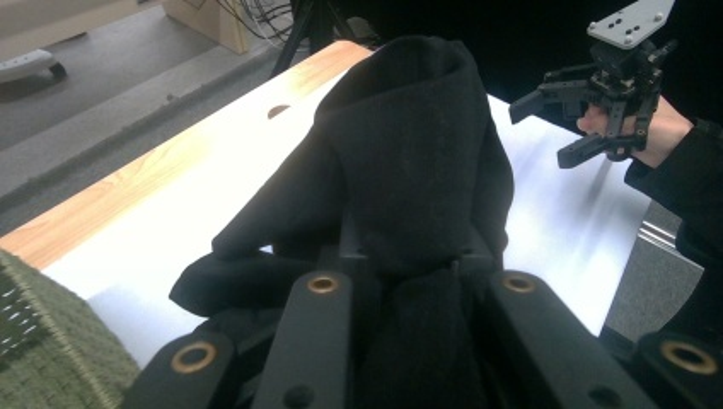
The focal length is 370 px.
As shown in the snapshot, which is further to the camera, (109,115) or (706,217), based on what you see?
(109,115)

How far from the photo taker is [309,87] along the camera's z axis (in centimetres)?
63.5

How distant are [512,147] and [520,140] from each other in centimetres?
2.3

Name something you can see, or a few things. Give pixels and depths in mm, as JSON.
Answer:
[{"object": "cloth", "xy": [408, 179], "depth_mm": 89}]

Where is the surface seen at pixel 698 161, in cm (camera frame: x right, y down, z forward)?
(33.6, -4.4, 36.7)

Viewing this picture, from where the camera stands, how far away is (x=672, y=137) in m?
0.37

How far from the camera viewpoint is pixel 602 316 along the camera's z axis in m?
0.40

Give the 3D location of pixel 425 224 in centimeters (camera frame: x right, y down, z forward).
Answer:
(1.5, 0.5, 8.6)

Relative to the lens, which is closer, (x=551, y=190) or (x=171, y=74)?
(x=551, y=190)

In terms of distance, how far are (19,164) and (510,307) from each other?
67.04 inches

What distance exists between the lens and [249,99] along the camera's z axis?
60.8 cm

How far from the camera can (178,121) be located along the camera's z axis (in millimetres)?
1437

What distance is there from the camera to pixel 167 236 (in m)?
0.43

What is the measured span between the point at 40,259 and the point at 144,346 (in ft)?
0.58

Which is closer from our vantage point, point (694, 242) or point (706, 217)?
point (706, 217)

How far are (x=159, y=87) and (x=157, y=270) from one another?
1.43m

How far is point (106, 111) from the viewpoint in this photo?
1.45 meters

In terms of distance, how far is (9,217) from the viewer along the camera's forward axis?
1.14 meters
